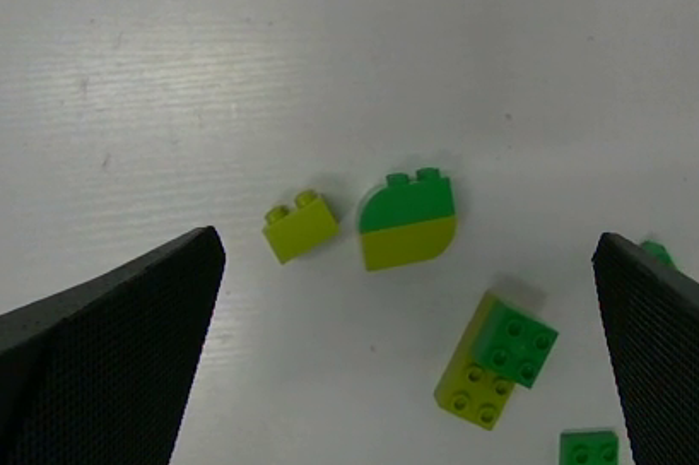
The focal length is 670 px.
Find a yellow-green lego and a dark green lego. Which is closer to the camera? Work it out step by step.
Yellow-green lego: at (294, 233), depth ≈ 31.5 cm
Dark green lego: at (588, 452), depth ≈ 36.4 cm
Comparison: 31.5 < 36.4
Closer to the camera: yellow-green lego
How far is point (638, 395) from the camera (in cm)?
12.2
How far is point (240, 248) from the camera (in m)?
0.34
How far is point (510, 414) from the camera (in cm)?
36.6
